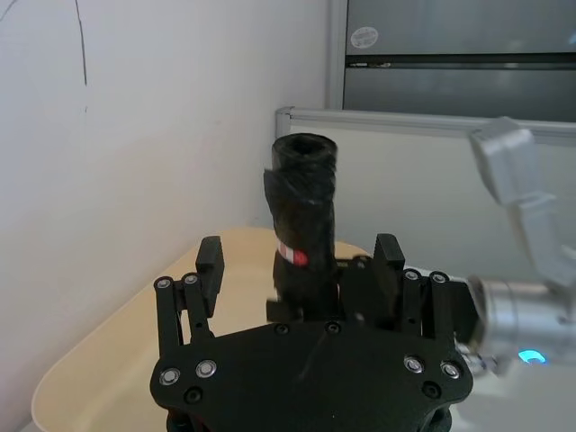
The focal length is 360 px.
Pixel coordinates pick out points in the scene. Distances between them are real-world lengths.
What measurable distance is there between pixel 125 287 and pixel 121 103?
229mm

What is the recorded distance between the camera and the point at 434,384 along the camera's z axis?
0.339 feet

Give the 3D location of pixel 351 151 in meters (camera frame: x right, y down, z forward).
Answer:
(0.125, -0.119, 0.718)

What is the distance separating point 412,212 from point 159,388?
0.689 metres

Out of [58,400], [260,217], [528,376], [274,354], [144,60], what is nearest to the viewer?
[274,354]

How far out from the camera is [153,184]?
45.6 centimetres

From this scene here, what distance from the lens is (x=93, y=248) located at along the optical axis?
15.63 inches

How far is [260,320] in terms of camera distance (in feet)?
1.572

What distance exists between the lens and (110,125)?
0.377 m

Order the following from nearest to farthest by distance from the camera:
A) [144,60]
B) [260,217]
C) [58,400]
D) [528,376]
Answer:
[58,400] < [144,60] < [528,376] < [260,217]

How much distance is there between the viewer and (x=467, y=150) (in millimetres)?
638

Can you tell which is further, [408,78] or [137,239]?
[408,78]

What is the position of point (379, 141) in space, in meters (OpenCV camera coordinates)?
(0.175, -0.134, 0.689)

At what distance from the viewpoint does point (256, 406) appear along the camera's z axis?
0.097 meters

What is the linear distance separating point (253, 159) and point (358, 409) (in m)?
0.613

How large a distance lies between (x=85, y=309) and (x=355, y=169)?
1.741 ft

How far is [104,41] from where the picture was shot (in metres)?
0.347

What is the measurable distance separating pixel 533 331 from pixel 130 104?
429mm

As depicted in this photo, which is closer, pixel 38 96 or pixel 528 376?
pixel 38 96

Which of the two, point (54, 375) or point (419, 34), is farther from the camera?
point (419, 34)

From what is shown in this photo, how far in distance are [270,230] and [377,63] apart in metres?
0.613

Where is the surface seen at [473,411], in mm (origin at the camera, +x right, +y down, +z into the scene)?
(219, 239, 417)

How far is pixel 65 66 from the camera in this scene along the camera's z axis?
31.8 centimetres
